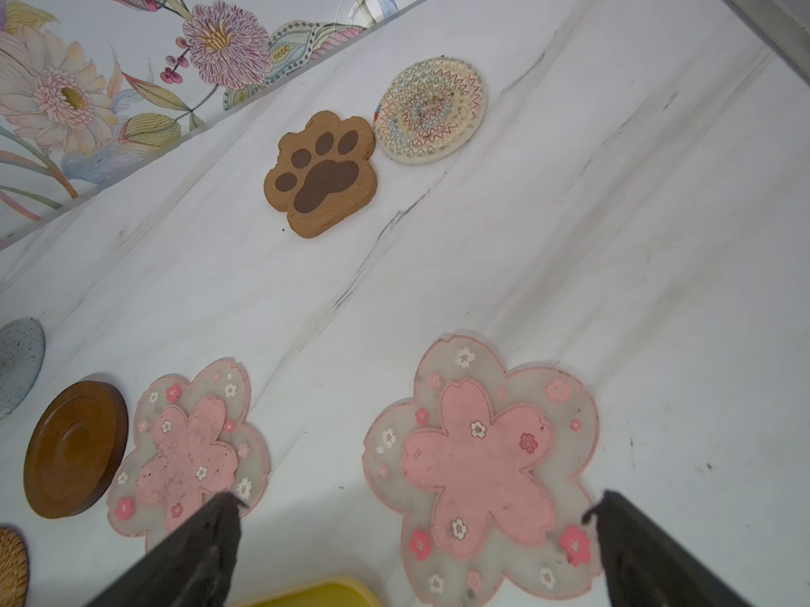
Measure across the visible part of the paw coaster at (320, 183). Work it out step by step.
True size ≈ 11.3 cm
Edge pixels: (272, 205), (374, 137)
Size in the image = √((374 - 272)² + (205 - 137)²) = 123 px
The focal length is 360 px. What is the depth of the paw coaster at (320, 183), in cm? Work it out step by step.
Distance = focal length × true size / size in the image = 360 × 11.3 / 123 = 33.1 cm
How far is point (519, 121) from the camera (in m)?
0.30
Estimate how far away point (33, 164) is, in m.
0.45
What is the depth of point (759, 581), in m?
0.18
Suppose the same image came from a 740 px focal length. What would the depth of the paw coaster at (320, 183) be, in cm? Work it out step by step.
Distance = focal length × true size / size in the image = 740 × 11.3 / 123 = 68.0 cm
